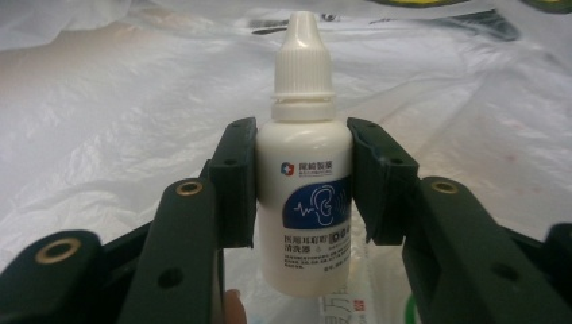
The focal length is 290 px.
am i right that the surface at (x=309, y=234) is further from camera than the surface at (x=417, y=73)
Write 1 for yes and 0 for no.
=> 0
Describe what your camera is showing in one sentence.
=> A small white bottle with a pointed cap and a blue ear picture on its label is between the dark fingers of my gripper, with crumpled translucent plastic behind it.
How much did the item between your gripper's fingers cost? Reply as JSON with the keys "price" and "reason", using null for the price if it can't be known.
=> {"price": null, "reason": "I can't tell what it cost from the photo."}
What depth does the camera see the surface at (x=364, y=246) at in cm?
=> 13.6
For this image, determine the depth of the dropper bottle seen at (x=305, y=196). Answer in cm.
=> 8.8
